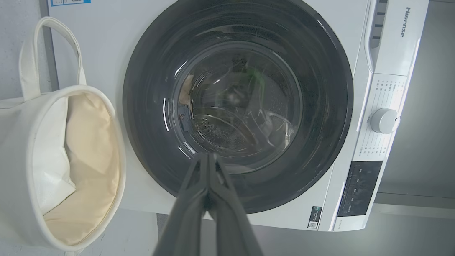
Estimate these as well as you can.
Operator: How wide should I open the fingers to get around the white knob at (384,121)? (in cm) Number only.
Robot: 4.8
Operator: How far away does the white knob at (384,121) sit from the point where this was shot? (in cm) Number only.
Robot: 40.3
Operator: The door at (323,95) is how far from the camera? (in cm) Number only.
Robot: 39.1
